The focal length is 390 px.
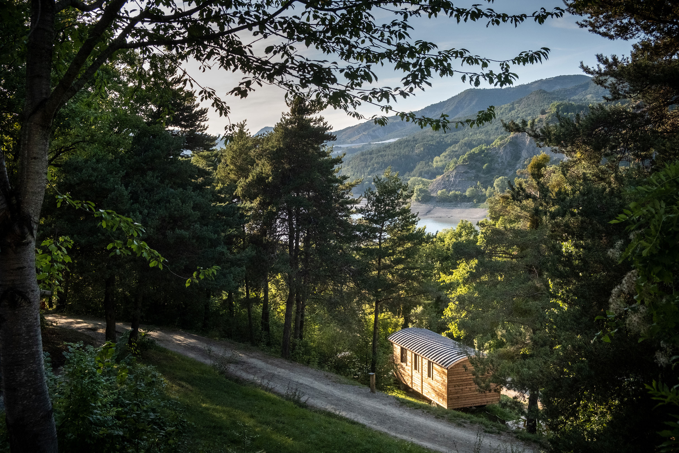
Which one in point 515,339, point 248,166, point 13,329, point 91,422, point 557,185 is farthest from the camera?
point 248,166

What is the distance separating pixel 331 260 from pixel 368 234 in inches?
138

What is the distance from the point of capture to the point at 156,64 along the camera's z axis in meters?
4.18

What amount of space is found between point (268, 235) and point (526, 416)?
13573 mm

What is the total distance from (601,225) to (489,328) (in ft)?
22.6

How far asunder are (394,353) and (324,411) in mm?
13402

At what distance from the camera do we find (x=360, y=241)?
71.7ft

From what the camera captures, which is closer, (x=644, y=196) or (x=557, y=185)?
(x=644, y=196)

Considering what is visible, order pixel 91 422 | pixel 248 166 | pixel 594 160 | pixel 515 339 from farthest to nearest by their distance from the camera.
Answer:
1. pixel 248 166
2. pixel 515 339
3. pixel 594 160
4. pixel 91 422

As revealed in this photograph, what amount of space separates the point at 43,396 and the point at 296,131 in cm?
1739

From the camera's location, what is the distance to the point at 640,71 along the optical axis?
7.79m

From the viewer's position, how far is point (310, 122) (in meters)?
19.6

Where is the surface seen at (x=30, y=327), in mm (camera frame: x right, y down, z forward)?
(-2226, 728, 2809)

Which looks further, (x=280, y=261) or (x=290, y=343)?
(x=290, y=343)

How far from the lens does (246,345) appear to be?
21312 mm

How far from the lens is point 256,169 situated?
1883cm

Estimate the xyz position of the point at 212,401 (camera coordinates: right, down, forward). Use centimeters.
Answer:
(-319, 439, 980)

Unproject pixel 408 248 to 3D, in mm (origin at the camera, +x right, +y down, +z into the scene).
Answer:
(4018, 1295, 22641)

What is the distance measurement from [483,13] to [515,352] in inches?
492

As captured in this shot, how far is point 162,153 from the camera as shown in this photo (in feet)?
43.9

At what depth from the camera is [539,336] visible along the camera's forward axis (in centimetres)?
1073

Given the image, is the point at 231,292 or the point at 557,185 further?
the point at 231,292

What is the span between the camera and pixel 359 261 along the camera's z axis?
20141 mm
